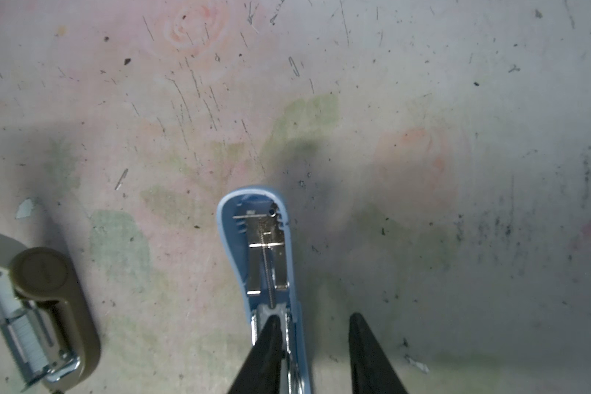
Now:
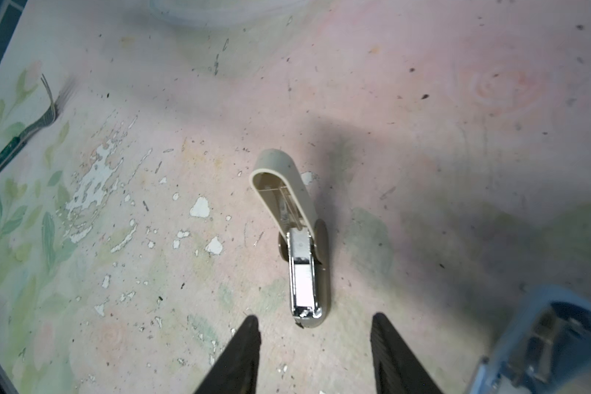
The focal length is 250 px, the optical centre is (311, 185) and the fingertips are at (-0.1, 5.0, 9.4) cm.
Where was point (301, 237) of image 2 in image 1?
[4, 285]
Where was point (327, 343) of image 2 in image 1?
[110, 389]
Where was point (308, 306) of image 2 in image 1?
[51, 363]
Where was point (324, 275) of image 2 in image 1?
[68, 312]
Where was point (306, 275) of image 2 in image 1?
[27, 330]
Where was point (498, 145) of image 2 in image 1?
[207, 81]
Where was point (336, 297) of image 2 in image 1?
[104, 328]
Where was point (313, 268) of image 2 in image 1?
[38, 315]
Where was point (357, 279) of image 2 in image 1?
[119, 292]
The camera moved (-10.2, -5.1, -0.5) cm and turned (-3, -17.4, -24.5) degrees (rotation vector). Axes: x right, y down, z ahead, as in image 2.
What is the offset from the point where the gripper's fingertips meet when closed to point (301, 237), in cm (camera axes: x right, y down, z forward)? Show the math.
Match in image 1: (4, 285)
Lens distortion: small
Without the rotation = (4, 285) rotated by (3, 17.4, 24.5) degrees = (139, 160)
Shift in x = 139 − 301 = -162 px
Pixels from centre = 139 − 311 = -172 px
Depth = (focal length × move right − pixels from centre × move ahead) ÷ shift = (250 × (-10.2) − (-172) × (-0.5)) ÷ (-162) = (-2550 − 86) ÷ (-162) = -2636 ÷ (-162) = 16.3 cm
Right of the camera ≈ -0.6 cm
Down from the camera ≈ 3.2 cm
From the fingertips = (right, down, depth) − fingertips = (-0.6, 3.2, 16.3) − (-0.1, 5.0, 9.4) = (-0.5, -1.8, 6.9) cm
Is that point where the fingertips would close? no
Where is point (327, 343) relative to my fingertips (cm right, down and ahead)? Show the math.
Match in image 1: (110, 389)
Lens distortion: small
Without the rotation = (110, 389) rotated by (3, 17.4, 24.5) degrees = (169, 268)
Shift in x = 169 − 327 = -158 px
Pixels from centre = 169 − 311 = -142 px
Depth = (focal length × move right − pixels from centre × move ahead) ÷ shift = (250 × (-10.2) − (-142) × (-0.5)) ÷ (-158) = (-2550 − 71) ÷ (-158) = -2621 ÷ (-158) = 16.6 cm
Right of the camera ≈ 1.1 cm
Down from the camera ≈ 9.8 cm
From the fingertips = (right, down, depth) − fingertips = (1.1, 9.8, 16.6) − (-0.1, 5.0, 9.4) = (1.2, 4.8, 7.2) cm
Is that point where the fingertips would close? no
